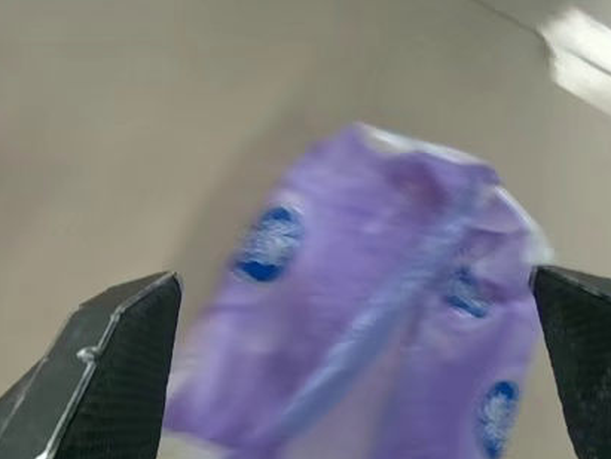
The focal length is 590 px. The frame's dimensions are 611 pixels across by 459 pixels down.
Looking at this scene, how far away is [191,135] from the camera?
20.6 centimetres

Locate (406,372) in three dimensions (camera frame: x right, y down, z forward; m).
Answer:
(0.029, 0.041, 0.171)

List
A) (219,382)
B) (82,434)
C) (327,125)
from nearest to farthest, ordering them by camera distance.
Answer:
(82,434) → (219,382) → (327,125)

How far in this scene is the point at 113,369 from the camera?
2.81 inches

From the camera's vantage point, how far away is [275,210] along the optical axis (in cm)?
17.8

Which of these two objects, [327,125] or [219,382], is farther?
[327,125]

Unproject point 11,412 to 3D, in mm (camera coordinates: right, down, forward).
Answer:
(-32, 20, 62)

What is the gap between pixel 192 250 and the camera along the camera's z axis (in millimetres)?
193

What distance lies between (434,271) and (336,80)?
97 mm

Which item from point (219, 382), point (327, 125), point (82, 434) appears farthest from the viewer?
point (327, 125)

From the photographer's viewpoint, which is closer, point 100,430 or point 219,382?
point 100,430

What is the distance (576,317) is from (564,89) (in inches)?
8.97

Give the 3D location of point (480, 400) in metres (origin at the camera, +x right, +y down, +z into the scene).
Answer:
(0.051, 0.050, 0.173)

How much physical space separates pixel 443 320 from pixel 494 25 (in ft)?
0.555

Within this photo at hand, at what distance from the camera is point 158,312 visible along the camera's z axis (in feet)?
0.295

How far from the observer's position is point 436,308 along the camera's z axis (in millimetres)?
179

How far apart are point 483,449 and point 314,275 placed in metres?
0.070

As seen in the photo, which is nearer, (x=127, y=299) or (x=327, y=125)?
(x=127, y=299)

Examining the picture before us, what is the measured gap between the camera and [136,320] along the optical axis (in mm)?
80

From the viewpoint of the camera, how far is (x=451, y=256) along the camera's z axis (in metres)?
0.181

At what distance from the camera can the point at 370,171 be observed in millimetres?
188

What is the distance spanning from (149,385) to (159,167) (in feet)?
0.410

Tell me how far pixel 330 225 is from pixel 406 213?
0.083 ft
